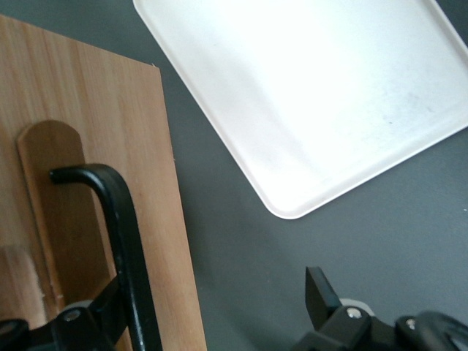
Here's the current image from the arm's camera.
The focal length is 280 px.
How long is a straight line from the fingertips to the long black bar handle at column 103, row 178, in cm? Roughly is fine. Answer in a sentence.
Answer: From the fingertips, the distance to the long black bar handle at column 103, row 178 comes to 8 centimetres.
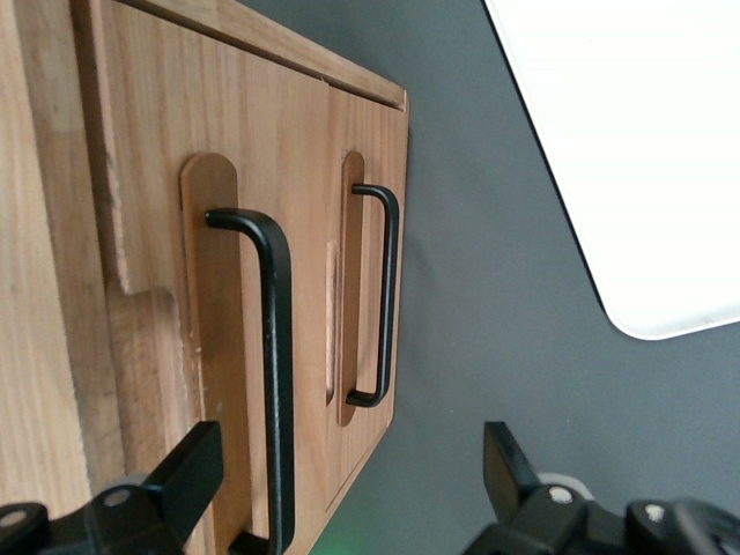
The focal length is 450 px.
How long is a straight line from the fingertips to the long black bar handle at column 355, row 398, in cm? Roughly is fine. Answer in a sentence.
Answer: From the fingertips, the distance to the long black bar handle at column 355, row 398 comes to 20 centimetres.
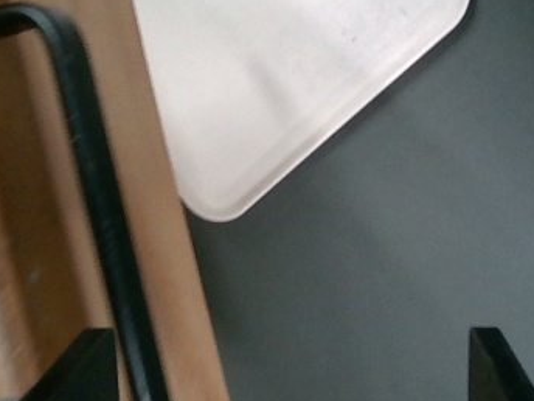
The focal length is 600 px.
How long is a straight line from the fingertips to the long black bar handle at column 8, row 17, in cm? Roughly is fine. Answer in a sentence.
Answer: From the fingertips, the distance to the long black bar handle at column 8, row 17 comes to 13 centimetres.
